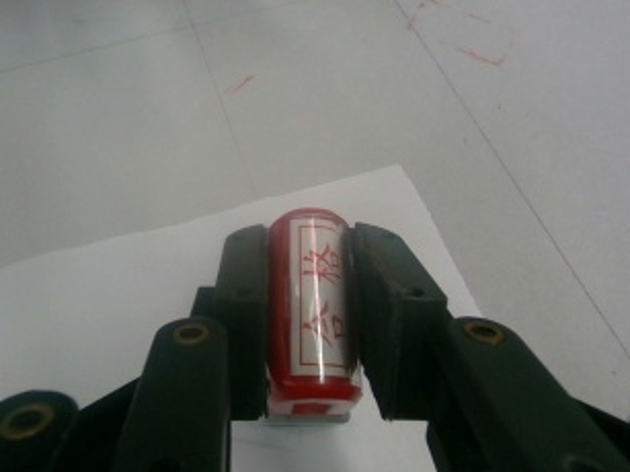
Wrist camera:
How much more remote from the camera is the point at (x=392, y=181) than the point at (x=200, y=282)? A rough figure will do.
By about 1in.

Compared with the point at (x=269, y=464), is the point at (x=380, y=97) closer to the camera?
No

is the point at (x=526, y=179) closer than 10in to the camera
Yes

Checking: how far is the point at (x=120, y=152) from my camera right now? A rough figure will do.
Somewhere near 6in.

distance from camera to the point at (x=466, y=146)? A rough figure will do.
The depth is 7in.

